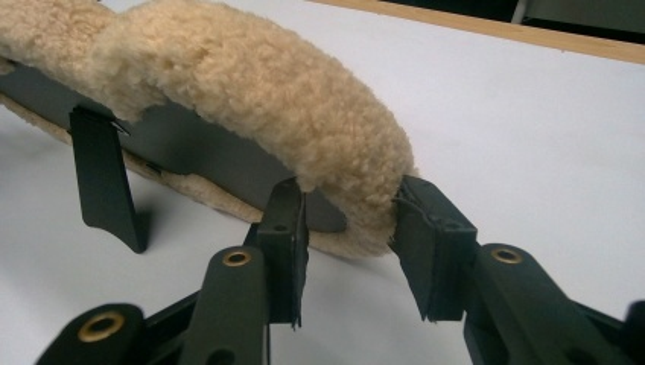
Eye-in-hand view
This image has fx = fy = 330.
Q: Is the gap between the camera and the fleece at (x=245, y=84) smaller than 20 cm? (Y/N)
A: Y
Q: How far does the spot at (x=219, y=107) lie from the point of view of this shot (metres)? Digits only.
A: 0.094
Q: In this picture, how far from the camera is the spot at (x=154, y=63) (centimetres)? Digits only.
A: 9.3
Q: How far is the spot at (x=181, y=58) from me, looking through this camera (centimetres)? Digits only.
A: 9.1
